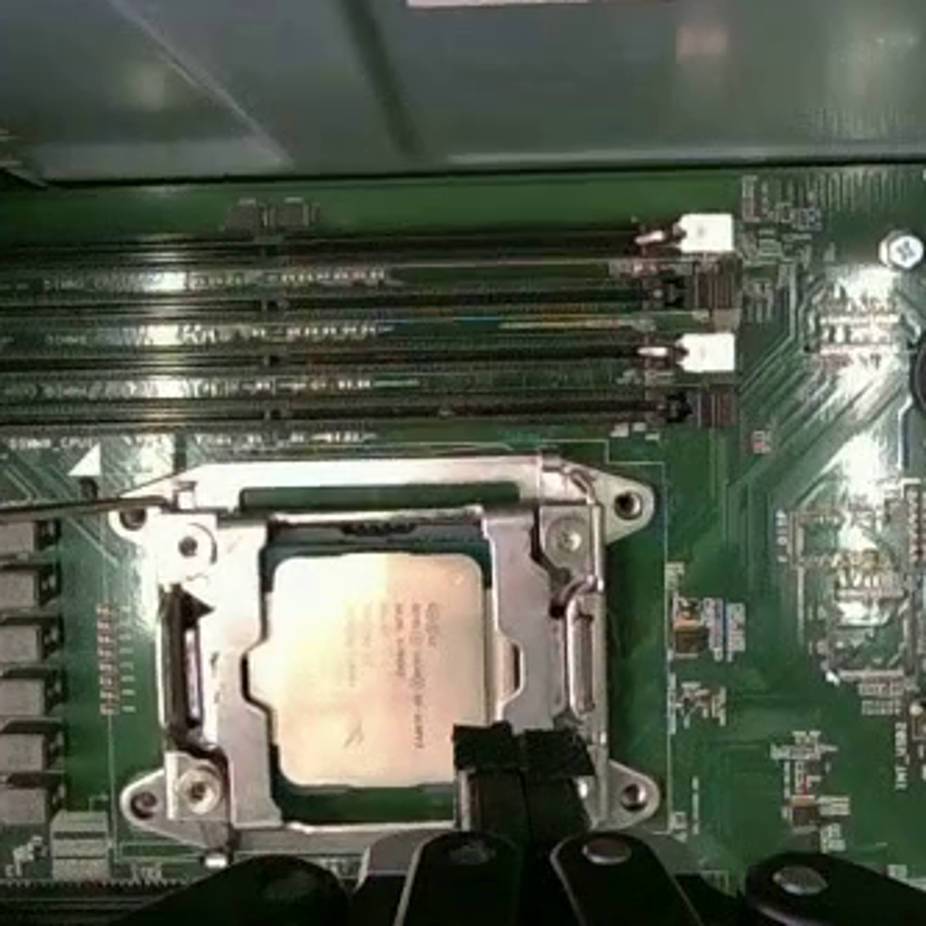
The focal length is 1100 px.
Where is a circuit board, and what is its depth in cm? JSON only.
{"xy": [877, 568], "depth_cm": 20.7}
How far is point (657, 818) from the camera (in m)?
0.209
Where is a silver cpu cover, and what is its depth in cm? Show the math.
Location: (332, 663)
Endpoints: (159, 659), (604, 651)
Size in pixels = sqrt((604 - 159)**2 + (659 - 651)**2) = 445 px
Real size ~ 8.2 cm
Depth = focal length * real size / size in pixels = 1100 * 8.2 / 445 = 20.3 cm
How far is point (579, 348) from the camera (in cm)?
20.5
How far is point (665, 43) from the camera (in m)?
0.123
